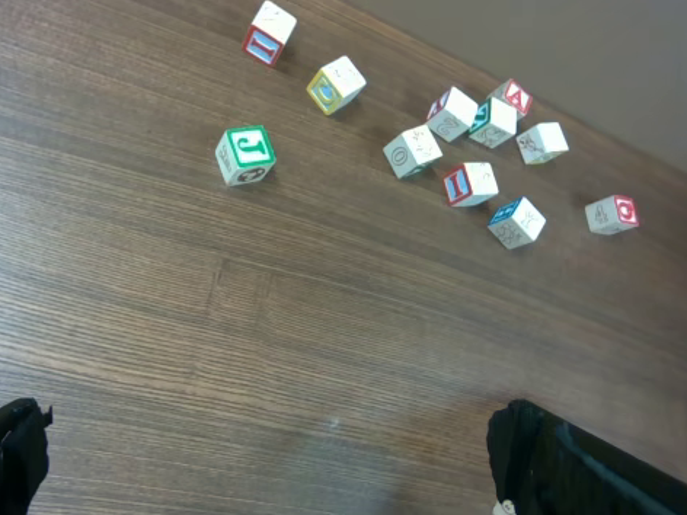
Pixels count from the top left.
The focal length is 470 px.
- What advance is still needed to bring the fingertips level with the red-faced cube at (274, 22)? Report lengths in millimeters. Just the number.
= 337
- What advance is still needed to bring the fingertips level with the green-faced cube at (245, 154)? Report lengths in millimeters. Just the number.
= 249
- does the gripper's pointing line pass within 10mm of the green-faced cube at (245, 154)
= no
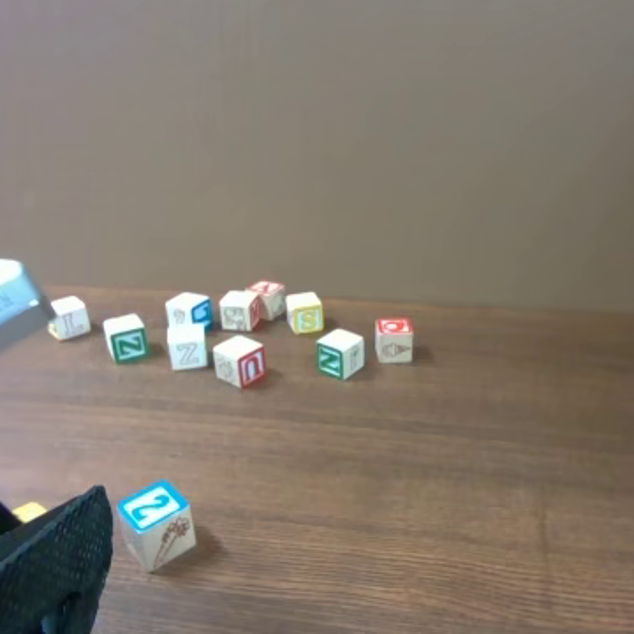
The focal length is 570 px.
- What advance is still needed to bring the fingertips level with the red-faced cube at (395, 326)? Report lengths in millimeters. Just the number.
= 392
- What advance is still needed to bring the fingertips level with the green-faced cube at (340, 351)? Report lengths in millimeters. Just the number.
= 351
